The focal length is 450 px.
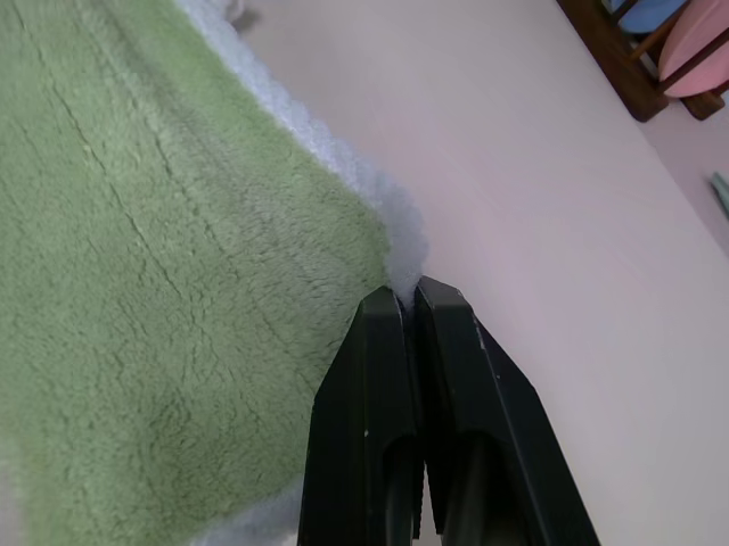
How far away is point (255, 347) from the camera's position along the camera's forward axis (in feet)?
0.320

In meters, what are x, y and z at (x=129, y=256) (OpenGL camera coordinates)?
(-0.052, 0.004, -0.101)

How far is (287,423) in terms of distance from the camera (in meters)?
0.093

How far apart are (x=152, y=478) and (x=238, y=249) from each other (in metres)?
0.050

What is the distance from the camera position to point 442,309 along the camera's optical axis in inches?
2.91

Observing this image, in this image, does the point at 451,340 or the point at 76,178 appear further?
the point at 76,178

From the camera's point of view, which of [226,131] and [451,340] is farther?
[226,131]

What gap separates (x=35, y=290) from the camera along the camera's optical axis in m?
0.097

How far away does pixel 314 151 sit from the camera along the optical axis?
108mm

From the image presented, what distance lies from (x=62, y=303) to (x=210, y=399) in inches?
1.55

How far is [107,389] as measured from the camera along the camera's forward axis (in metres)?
0.092

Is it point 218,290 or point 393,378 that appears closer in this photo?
point 393,378

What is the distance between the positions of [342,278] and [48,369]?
0.064 metres

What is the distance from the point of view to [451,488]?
0.206 ft

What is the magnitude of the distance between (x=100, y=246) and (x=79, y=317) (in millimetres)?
17

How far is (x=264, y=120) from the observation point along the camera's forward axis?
0.367ft

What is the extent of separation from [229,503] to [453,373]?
54 millimetres

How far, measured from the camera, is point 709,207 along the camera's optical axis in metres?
0.343

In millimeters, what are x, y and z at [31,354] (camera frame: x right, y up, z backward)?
(-68, -17, -93)

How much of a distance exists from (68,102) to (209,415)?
0.275 feet

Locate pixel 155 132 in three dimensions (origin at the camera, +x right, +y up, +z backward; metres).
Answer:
(-0.050, 0.035, -0.109)
